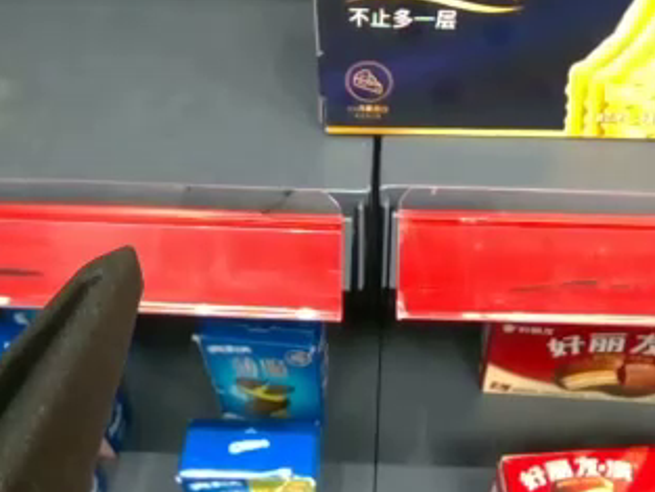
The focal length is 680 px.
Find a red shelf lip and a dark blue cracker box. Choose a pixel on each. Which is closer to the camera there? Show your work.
Red shelf lip: at (239, 262), depth ≈ 24.8 cm
Dark blue cracker box: at (266, 356), depth ≈ 55.0 cm
Depths: 24.8 < 55.0
Closer to the camera: red shelf lip
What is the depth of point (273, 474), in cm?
46.8
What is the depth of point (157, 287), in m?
0.254
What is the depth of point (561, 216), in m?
0.234
